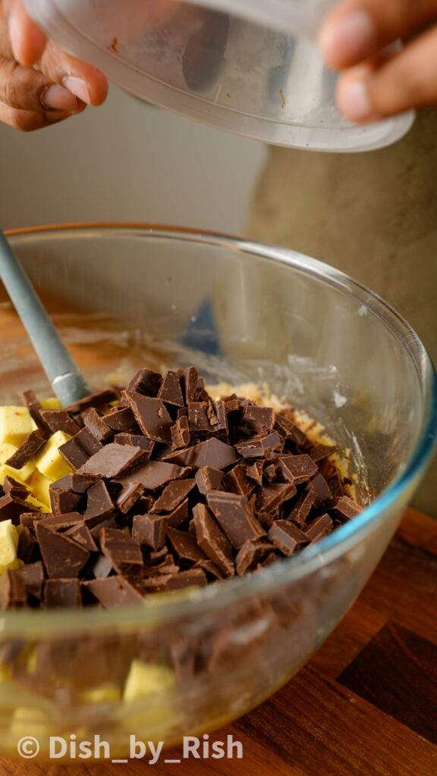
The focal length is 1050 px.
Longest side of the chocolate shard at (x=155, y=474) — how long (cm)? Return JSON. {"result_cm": 3.0}
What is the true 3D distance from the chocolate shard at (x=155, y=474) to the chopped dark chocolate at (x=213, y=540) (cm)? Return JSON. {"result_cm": 4.5}
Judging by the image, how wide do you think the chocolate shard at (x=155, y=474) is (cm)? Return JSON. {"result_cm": 1.1}
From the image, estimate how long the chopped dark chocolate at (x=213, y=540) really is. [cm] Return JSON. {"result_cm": 2.9}
